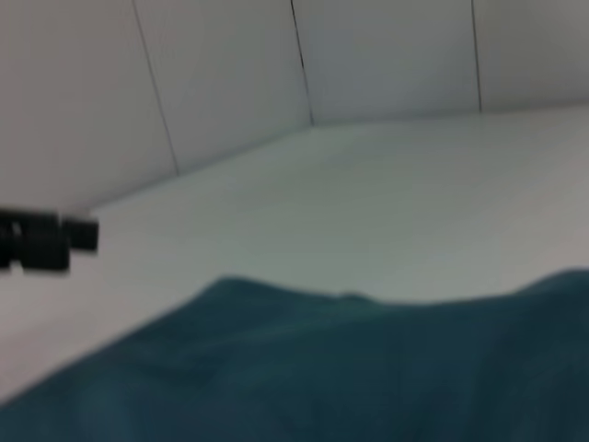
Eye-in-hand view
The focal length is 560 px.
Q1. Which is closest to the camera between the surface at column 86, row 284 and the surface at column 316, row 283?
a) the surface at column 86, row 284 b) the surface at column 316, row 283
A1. b) the surface at column 316, row 283

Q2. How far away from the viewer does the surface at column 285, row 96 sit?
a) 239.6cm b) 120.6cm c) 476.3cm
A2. b) 120.6cm

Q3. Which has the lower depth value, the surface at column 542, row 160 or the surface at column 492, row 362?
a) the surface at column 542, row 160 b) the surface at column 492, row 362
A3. b) the surface at column 492, row 362

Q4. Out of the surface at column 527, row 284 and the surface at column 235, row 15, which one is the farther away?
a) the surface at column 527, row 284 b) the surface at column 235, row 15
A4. b) the surface at column 235, row 15

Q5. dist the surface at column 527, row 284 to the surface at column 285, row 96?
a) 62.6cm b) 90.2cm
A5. b) 90.2cm

